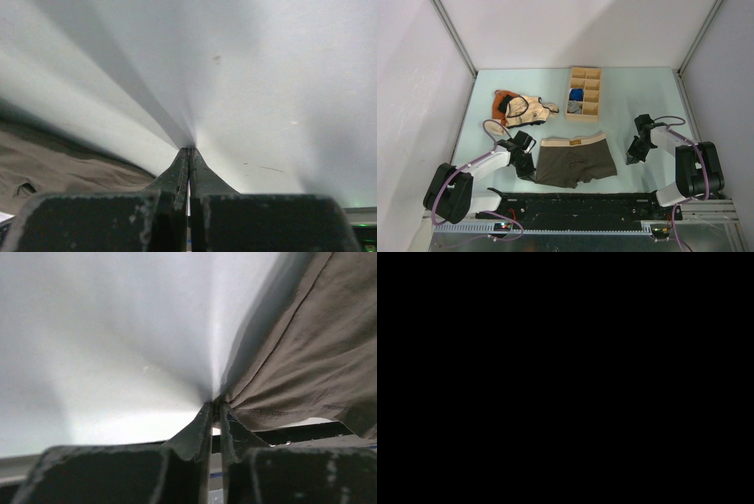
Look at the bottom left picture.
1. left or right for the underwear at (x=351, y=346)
Right.
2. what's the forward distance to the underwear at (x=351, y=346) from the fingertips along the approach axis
2.0 centimetres.
